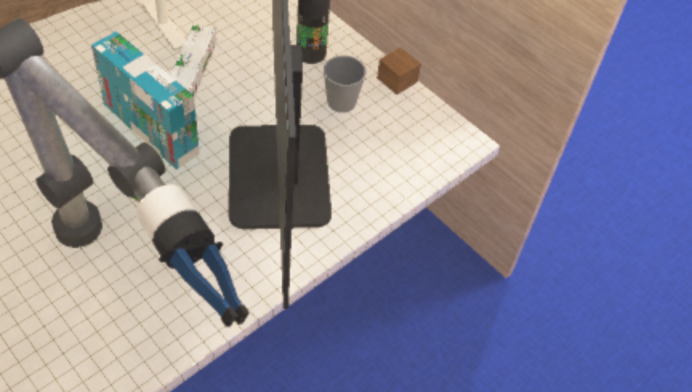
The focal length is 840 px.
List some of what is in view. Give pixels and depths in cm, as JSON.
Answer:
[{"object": "monitor", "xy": [260, 140], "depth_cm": 147.1}, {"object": "cup", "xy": [343, 74], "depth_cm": 153.6}, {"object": "box", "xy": [146, 100], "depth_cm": 134.9}, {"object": "bottle", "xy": [313, 12], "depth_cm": 150.2}]

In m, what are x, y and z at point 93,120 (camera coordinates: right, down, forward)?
(-0.346, -0.103, 1.136)

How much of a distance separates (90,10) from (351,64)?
1.833 feet

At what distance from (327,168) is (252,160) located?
0.130 meters

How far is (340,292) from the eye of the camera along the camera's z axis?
209.6 cm

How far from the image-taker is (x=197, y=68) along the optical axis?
1.524 metres

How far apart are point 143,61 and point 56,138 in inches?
10.25

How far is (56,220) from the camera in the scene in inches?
51.55

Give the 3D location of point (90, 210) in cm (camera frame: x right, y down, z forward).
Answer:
(-40.6, 2.3, 132.5)

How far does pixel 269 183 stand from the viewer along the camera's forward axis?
141.5 cm

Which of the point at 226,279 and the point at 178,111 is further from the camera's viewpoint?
the point at 178,111

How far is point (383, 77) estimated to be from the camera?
1577 mm

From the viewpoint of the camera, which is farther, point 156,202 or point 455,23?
point 455,23

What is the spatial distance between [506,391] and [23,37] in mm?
1374

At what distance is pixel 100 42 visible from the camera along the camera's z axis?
4.563 feet

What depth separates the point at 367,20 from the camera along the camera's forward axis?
2027 mm

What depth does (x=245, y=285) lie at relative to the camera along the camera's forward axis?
1.306 metres
